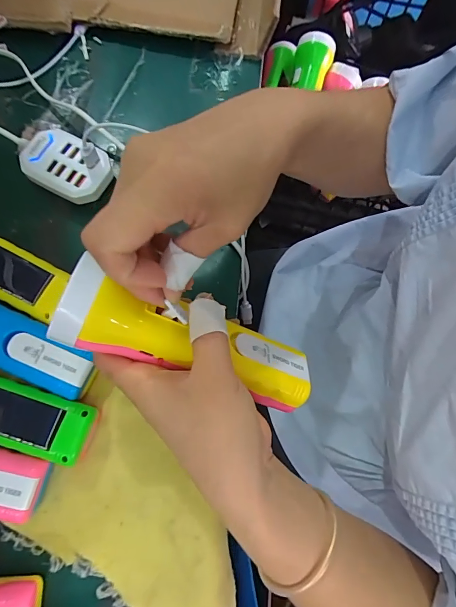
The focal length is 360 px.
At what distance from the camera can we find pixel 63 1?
371mm

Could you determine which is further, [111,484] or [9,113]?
[9,113]

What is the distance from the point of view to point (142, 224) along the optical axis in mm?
148

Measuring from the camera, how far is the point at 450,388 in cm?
18.6

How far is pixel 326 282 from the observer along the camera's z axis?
1.354 feet

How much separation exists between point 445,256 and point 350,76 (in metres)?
0.403

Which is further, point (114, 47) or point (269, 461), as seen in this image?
point (114, 47)

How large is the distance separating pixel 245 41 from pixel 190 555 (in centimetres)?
49.6

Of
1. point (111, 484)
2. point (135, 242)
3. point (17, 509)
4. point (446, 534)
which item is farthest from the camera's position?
point (111, 484)

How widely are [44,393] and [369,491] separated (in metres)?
0.290

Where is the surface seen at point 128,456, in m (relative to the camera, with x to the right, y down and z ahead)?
(-0.076, 0.118, 0.275)

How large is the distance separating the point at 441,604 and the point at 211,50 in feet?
1.629

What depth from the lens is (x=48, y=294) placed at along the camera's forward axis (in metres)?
0.272

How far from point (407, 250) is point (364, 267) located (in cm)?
12.2

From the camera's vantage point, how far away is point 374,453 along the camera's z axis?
1.058 ft

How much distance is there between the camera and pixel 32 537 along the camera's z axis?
0.256 metres

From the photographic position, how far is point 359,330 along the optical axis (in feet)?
1.152

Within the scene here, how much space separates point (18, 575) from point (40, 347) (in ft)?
0.510

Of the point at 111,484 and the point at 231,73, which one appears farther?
the point at 231,73

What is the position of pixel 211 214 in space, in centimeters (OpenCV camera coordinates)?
(-0.8, -4.1, 16.6)

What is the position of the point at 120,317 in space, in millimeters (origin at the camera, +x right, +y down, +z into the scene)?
(-59, 8, 196)

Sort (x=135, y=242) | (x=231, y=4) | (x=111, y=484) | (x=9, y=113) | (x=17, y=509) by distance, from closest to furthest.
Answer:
(x=135, y=242)
(x=17, y=509)
(x=111, y=484)
(x=9, y=113)
(x=231, y=4)

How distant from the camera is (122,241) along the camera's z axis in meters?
0.147
